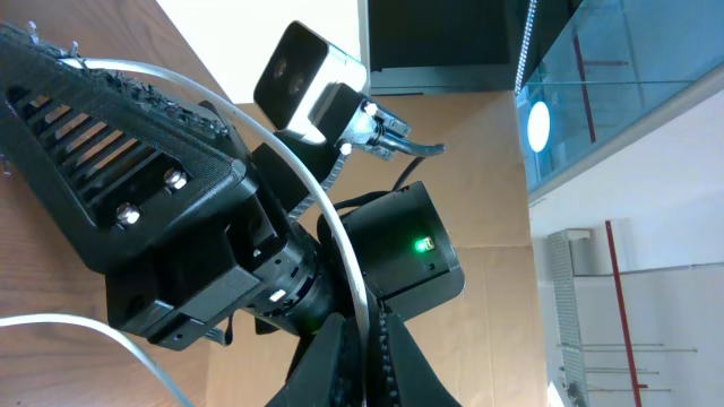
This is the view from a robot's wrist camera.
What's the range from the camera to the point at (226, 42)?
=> 0.775 metres.
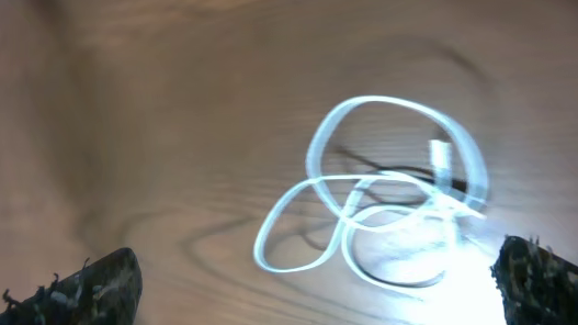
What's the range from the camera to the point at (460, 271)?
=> 0.239 metres.
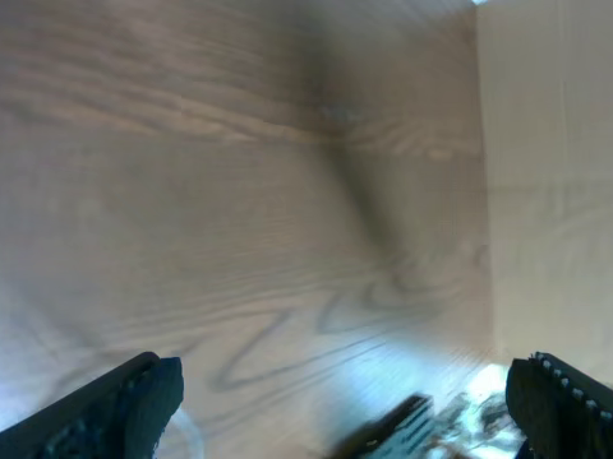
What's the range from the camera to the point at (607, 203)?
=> 0.731 metres.
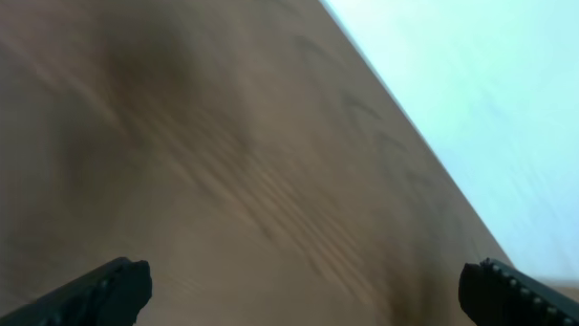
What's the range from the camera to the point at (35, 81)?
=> 0.264 metres.
